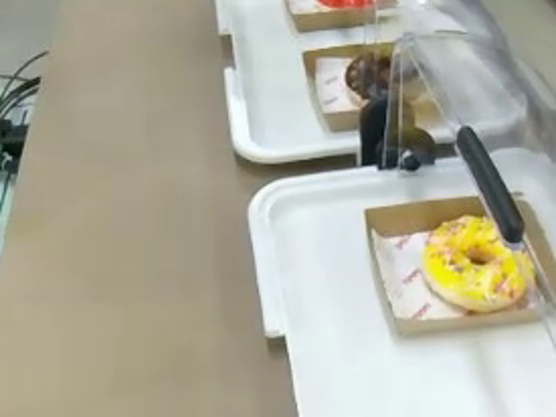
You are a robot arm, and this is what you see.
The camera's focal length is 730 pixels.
> Figure out whether the point at [403, 337] or the point at [94, 1] is nearer the camera.
The point at [403, 337].
> Depth estimate for the point at [79, 128], please. [inches]
33.0 inches.
> Of the point at [435, 353] and the point at [338, 35], which one is farther from the camera?
The point at [338, 35].
> distance from camera to the point at [31, 45] in inches?
109.6 inches.
> Where along the depth axis is the point at [195, 300], counting from the camera in inches?
24.7 inches.
